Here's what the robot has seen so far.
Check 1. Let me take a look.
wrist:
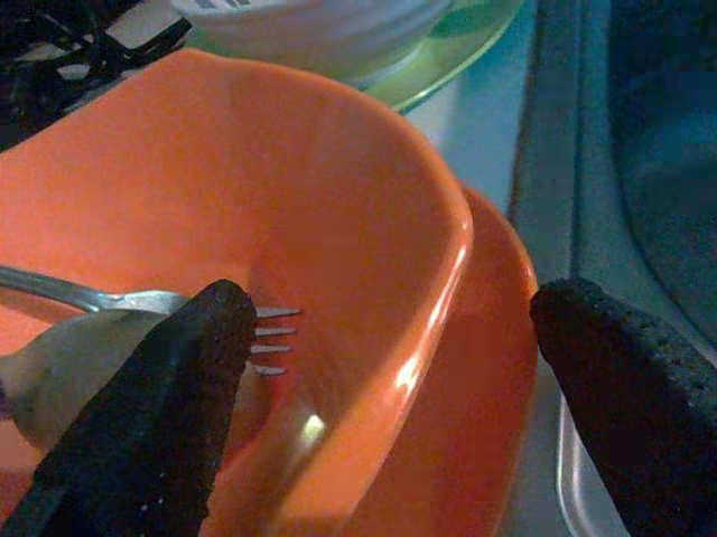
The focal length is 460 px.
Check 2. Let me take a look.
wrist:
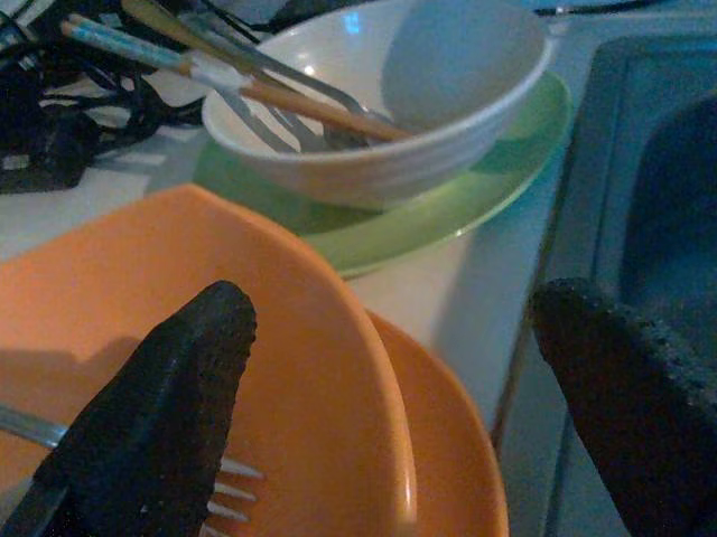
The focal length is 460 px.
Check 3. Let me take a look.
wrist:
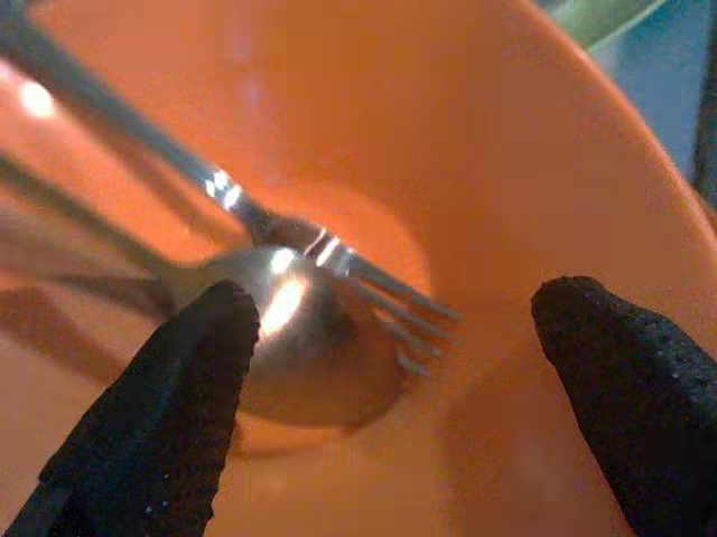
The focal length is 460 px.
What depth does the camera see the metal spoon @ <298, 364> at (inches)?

Approx. 4.5 inches.

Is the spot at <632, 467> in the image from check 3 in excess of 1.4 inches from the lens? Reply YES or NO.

YES.

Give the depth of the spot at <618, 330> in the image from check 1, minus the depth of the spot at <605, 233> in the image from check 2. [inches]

-5.2 inches.

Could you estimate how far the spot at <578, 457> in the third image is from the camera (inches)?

Approx. 3.5 inches.

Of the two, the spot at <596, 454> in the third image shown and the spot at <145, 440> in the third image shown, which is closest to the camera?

The spot at <145, 440> in the third image shown.

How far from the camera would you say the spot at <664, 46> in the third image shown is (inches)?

Approx. 7.6 inches.

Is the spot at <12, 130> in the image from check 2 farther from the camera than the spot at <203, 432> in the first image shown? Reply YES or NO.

YES.

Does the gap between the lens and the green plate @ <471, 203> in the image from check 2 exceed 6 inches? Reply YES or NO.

YES.

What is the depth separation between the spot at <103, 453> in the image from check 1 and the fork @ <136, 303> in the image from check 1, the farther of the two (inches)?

Approx. 3.5 inches.

